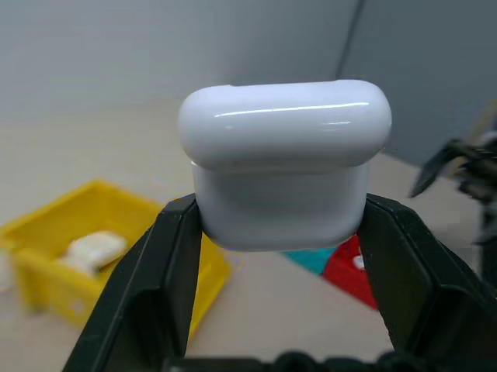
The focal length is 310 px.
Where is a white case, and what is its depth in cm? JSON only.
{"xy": [283, 163], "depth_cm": 7.2}
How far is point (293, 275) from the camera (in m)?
0.337
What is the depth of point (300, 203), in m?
0.084
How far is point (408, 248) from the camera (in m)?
0.067
